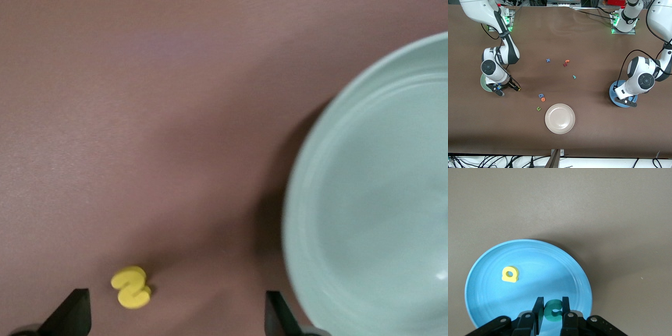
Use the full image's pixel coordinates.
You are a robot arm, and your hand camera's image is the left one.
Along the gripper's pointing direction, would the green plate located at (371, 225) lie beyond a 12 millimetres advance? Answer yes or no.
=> yes
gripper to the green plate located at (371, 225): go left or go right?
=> Right, that's it.
